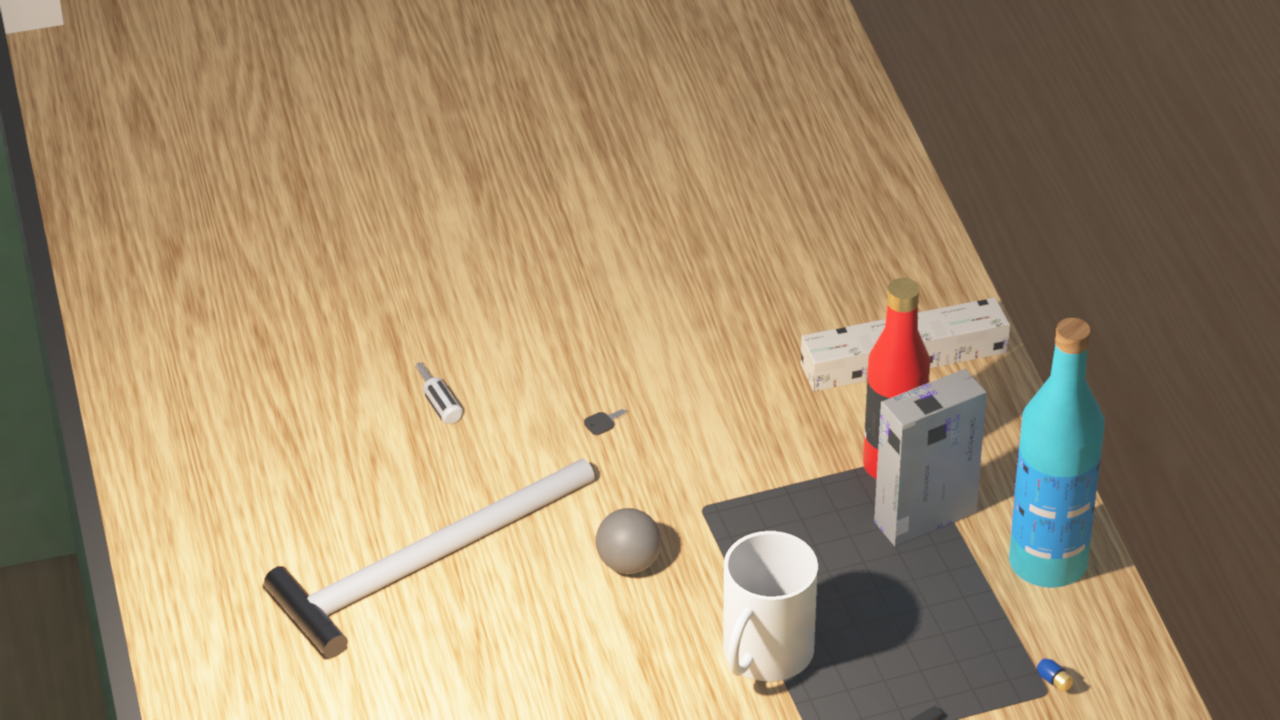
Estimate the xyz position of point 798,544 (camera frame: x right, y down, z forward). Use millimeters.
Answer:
(146, 170, 3097)

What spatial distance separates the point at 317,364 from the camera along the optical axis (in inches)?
135.36

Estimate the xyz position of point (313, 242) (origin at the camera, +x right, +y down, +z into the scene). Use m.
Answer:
(-0.348, -0.125, 3.576)

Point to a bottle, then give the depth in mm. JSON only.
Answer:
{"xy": [1058, 469], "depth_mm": 3095}

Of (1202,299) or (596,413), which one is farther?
(1202,299)

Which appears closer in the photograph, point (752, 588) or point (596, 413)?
point (752, 588)

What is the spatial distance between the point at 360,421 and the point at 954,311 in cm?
61.5

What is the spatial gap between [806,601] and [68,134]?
44.07 inches

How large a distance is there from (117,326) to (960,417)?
2.971ft

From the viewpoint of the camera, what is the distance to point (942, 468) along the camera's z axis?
10.507 ft

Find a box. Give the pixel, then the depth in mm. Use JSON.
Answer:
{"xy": [929, 456], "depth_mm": 3181}

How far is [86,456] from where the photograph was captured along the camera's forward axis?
9.936ft

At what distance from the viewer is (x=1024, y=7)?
17.311ft

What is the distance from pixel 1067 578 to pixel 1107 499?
1309 millimetres

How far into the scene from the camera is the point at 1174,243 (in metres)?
4.865

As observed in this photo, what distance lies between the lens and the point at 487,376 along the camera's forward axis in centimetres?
342.3

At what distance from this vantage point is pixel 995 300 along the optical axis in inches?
135.45

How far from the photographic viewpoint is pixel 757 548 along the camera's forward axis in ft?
10.213

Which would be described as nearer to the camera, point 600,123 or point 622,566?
point 622,566
